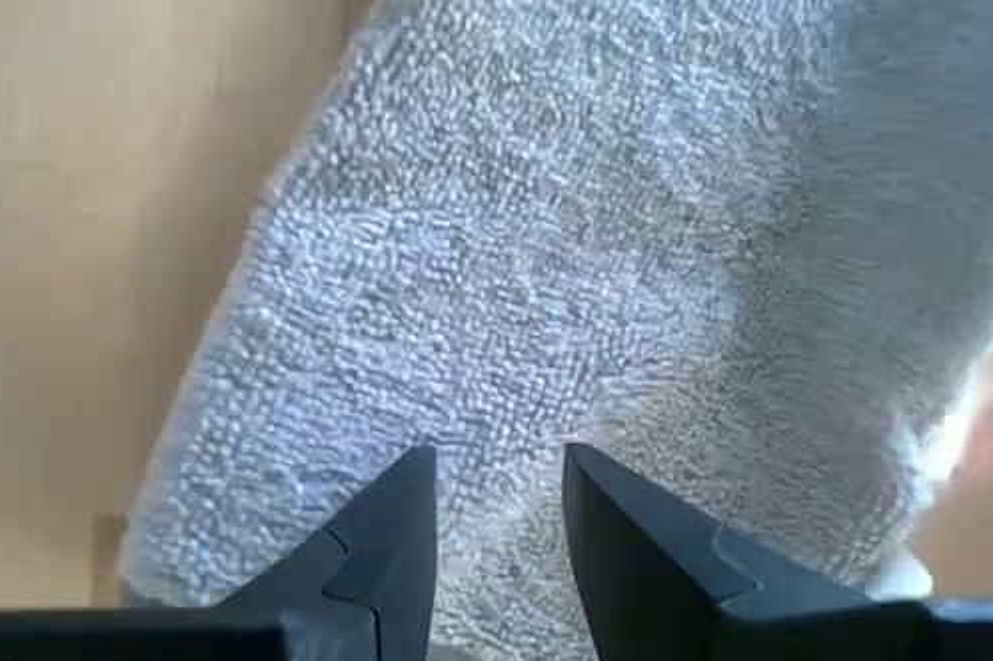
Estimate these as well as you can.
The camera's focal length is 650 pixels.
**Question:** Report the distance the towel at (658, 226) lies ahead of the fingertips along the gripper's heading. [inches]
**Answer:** 1.8 in.

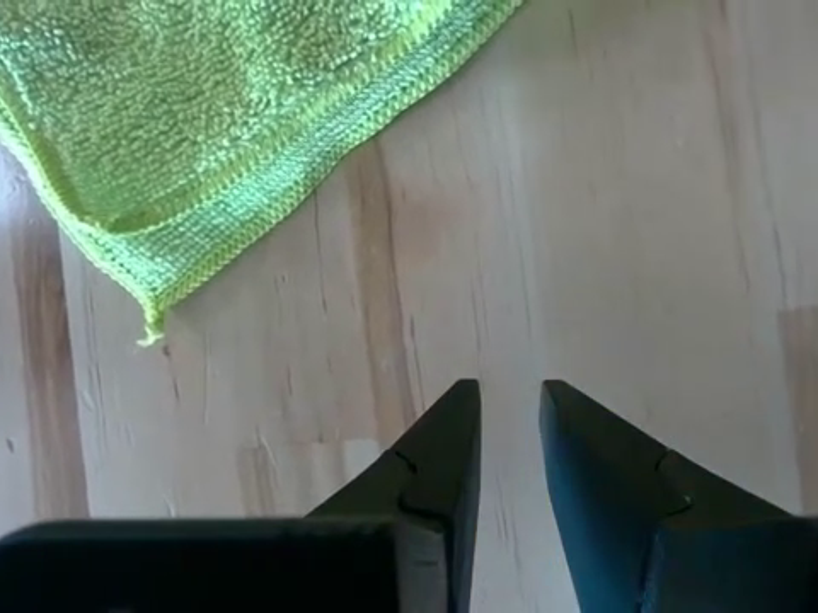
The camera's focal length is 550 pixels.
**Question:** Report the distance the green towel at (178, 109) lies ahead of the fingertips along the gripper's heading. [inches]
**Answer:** 2.1 in.

